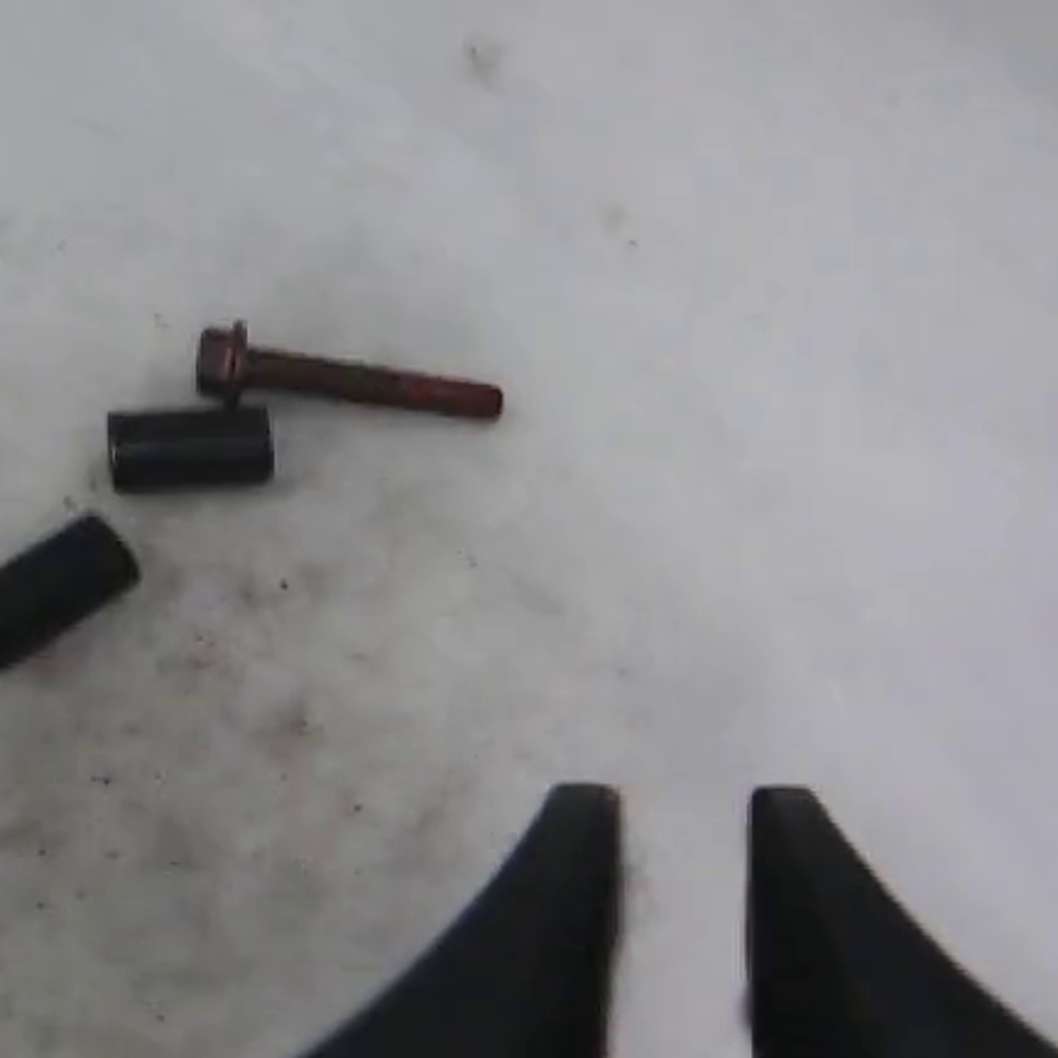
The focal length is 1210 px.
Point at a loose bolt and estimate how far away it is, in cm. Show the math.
Pixel: (348, 383)
Endpoints: (196, 362), (465, 378)
Apparent size = √((465 − 196)² + (378 − 362)²) = 269 px
Physical size ≈ 6.2 cm
Depth = focal length × physical size ÷ apparent size = 1210 × 6.2 ÷ 269 = 27.9 cm
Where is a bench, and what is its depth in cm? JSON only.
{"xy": [851, 295], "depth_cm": 37.3}
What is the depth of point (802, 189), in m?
0.385
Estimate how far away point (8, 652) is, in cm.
24.1
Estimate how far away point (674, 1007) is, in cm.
26.5
